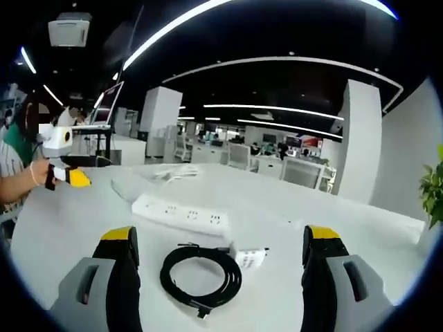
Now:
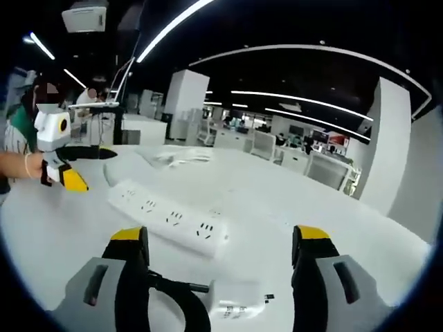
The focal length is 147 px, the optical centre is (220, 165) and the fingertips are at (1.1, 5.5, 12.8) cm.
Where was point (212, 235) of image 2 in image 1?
[221, 222]
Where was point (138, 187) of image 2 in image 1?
[155, 199]
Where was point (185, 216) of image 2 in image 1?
[199, 213]
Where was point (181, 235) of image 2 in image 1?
[198, 226]
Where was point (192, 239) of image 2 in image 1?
[206, 228]
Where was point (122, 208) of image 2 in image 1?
[148, 214]
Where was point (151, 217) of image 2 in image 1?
[175, 216]
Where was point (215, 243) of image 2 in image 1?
[223, 227]
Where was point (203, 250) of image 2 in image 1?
[215, 233]
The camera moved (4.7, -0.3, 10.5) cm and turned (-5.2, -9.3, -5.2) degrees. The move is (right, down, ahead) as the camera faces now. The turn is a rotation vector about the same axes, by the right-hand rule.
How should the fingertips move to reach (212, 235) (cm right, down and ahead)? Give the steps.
In image 1: (221, 222)
Lens distortion: small
Corrected for the turn = (221, 222) rotated by (5.2, 9.3, 5.2) degrees = (240, 209)
Parallax in x = 240 - 212 = 28 px
Pixels from centre = 240 - 220 = 20 px
Depth = (focal length · move right - pixels from centre · move ahead) / parallax = (147 · 4.7 - 20 · 10.5) / 28 = (690.9 - 210) / 28 = 480.9 / 28 = 17.2 cm
Right of the camera ≈ -1.0 cm
Down from the camera ≈ 8.9 cm
Offset = (right, down, depth) - fingertips = (-1.0, 8.9, 17.2) - (1.1, 5.5, 12.8) = (-2.1, 3.4, 4.4) cm
Between the fingers? no
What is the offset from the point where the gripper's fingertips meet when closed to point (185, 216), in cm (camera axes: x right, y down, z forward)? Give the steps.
In image 1: (199, 213)
Lens distortion: small
Corrected for the turn = (199, 213) rotated by (5.2, 9.3, 5.2) degrees = (220, 197)
Parallax in x = 220 - 185 = 35 px
Pixels from centre = 220 - 220 = 0 px
Depth = (focal length · move right - pixels from centre · move ahead) / parallax = (147 · 4.7 - 0 · 10.5) / 35 = (690.9 - 0) / 35 = 690.9 / 35 = 19.7 cm
Right of the camera ≈ -5.1 cm
Down from the camera ≈ 7.2 cm
Offset = (right, down, depth) - fingertips = (-5.1, 7.2, 19.7) - (1.1, 5.5, 12.8) = (-6.2, 1.7, 6.9) cm
Between the fingers? no
